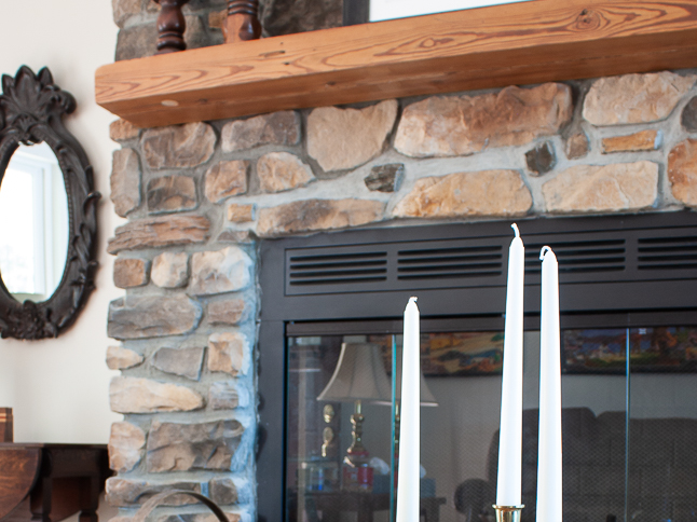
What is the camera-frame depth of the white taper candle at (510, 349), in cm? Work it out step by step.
Edges: (512, 224), (508, 507)
Physical span across the view ≈ 24.7 cm
Span in the image = sqrt((512 - 508)^2 + (507 - 224)^2) = 283 px
Focal length ≈ 1000 px
Distance from the camera = focal length * physical span / span in the image = 1000 * 24.7 / 283 = 87.3 cm
